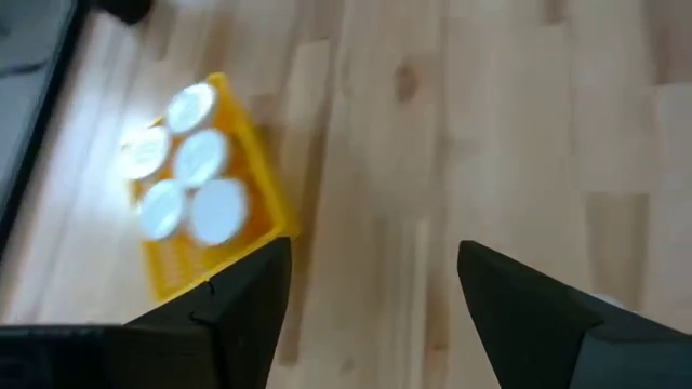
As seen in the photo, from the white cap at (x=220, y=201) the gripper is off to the right.
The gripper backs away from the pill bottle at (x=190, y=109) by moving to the right.
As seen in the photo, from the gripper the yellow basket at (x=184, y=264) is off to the left.
